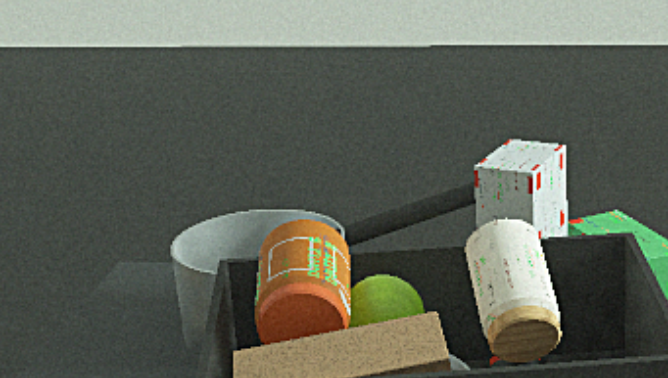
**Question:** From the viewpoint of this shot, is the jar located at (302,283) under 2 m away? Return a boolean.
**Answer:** True

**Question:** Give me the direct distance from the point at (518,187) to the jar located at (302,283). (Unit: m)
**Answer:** 0.28

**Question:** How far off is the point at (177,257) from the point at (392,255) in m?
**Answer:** 0.22

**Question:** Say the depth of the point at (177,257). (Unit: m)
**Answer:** 1.40

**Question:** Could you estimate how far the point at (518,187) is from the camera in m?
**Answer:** 1.37

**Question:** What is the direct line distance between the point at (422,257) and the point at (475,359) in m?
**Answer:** 0.12

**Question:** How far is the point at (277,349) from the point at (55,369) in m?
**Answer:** 0.34

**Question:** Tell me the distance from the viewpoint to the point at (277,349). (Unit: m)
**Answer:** 1.16

